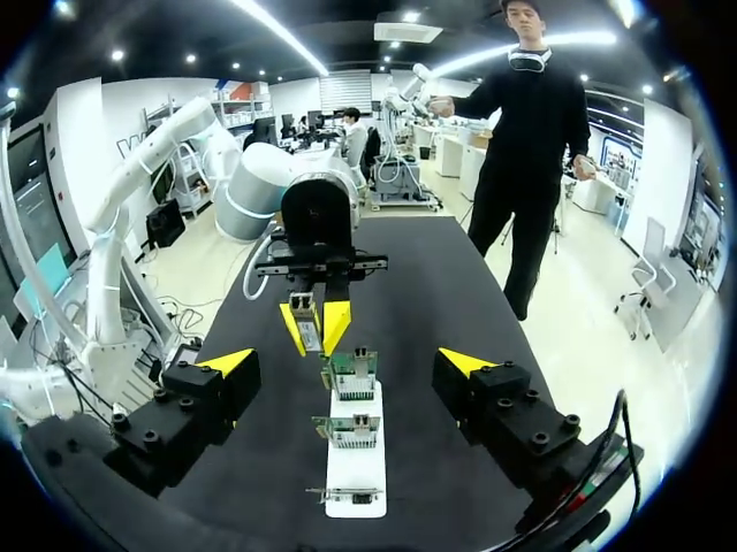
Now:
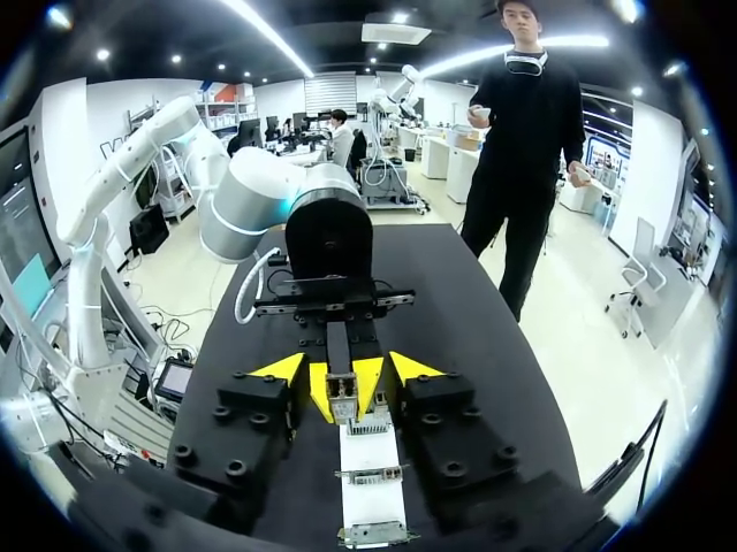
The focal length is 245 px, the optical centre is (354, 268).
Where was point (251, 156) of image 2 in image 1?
[260, 150]
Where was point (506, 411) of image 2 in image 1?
hidden
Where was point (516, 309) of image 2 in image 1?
[521, 305]
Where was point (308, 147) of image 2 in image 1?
[322, 145]
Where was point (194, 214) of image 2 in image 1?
[210, 208]
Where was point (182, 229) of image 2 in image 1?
[198, 224]
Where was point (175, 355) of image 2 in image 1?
[188, 343]
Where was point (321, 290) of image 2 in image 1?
[309, 253]
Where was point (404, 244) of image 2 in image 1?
[406, 234]
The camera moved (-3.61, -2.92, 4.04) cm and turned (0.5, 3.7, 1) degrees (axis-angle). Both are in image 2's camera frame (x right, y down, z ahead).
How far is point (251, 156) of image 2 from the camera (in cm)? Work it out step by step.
Same point in image 1: (260, 150)
Lens distortion: too large to triangulate
Depth by eye ≈ 28.2 cm
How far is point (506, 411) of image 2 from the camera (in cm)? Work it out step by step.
Same point in image 1: hidden, so can't triangulate
Depth by eye ≈ 29.0 cm
